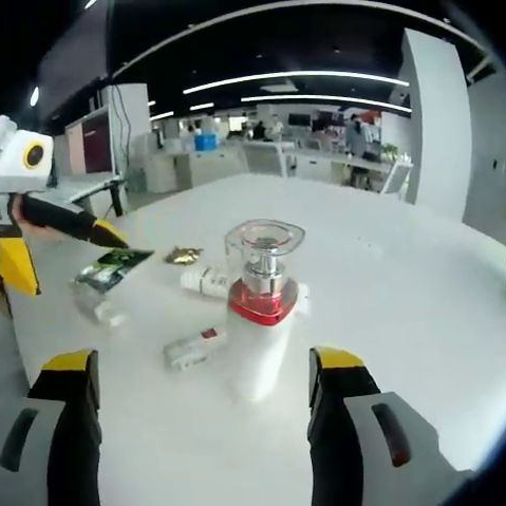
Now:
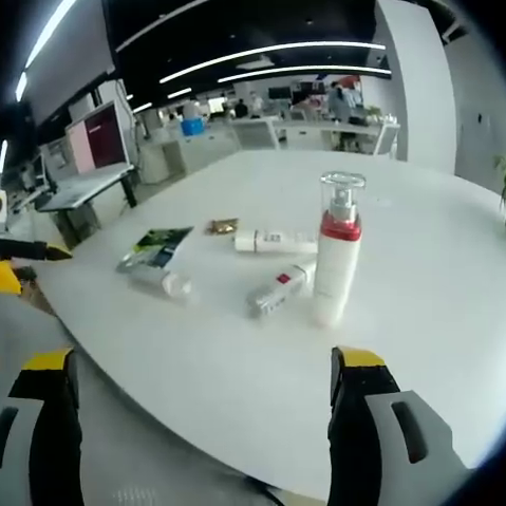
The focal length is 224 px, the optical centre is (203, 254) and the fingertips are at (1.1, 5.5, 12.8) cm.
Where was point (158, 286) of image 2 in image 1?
[93, 313]
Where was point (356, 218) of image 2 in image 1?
[284, 289]
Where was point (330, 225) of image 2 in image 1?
[243, 300]
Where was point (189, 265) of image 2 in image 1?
[132, 294]
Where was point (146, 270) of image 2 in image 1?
[87, 292]
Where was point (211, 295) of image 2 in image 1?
[138, 333]
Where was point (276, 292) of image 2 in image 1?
[195, 349]
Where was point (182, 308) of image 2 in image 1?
[107, 342]
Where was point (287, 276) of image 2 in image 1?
[215, 332]
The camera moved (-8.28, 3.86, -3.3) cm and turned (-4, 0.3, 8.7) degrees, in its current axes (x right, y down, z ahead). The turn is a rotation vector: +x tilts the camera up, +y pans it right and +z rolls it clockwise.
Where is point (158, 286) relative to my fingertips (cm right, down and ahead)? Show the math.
In image 1: (93, 313)
Lens distortion: too large to triangulate
Estimated depth: about 33.1 cm
Right of the camera: about -6.8 cm
Down from the camera: about 4.9 cm
From the fingertips = (right, down, depth) - fingertips = (-6.8, 4.9, 33.1) - (1.1, 5.5, 12.8) = (-7.9, -0.6, 20.3) cm
Between the fingers? no
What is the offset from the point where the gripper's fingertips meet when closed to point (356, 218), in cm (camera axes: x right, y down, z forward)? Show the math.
In image 1: (284, 289)
Lens distortion: too large to triangulate
Estimated depth: about 15.6 cm
Right of the camera: about 12.9 cm
Down from the camera: about -3.1 cm
From the fingertips = (right, down, depth) - fingertips = (12.9, -3.1, 15.6) - (1.1, 5.5, 12.8) = (11.8, -8.6, 2.8) cm
Between the fingers? no
